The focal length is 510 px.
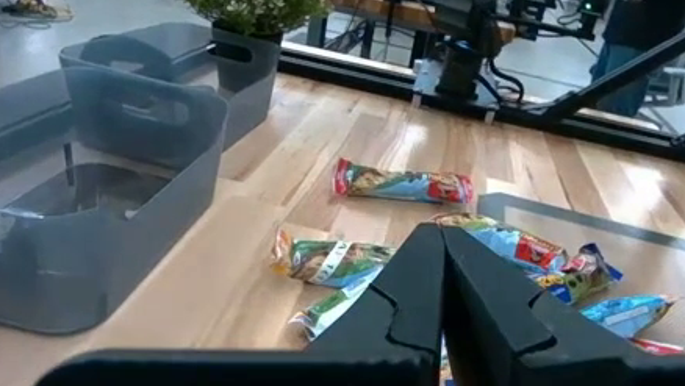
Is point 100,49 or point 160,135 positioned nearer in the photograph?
point 160,135

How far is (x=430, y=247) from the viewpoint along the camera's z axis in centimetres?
8.9

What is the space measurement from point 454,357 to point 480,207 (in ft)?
1.415

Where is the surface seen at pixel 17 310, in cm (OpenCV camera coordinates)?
(-17.1, 6.2, 29.2)

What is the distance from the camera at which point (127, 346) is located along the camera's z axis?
29.9cm

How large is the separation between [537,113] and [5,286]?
67.4 cm

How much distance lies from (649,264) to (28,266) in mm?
472

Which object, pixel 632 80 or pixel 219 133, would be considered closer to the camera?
pixel 219 133

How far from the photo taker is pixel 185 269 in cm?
36.2

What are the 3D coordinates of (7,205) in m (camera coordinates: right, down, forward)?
(-0.239, 0.008, 0.392)

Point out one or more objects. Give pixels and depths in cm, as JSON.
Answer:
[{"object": "bars", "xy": [401, 183], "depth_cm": 48.1}]

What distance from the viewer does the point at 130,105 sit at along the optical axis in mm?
446

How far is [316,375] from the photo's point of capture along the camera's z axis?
3.5 cm

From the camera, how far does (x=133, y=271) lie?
0.326m

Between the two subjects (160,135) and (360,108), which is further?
(360,108)

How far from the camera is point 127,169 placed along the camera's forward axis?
461 mm

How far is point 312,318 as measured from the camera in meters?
0.316

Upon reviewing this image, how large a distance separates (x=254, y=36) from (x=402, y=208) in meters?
0.300
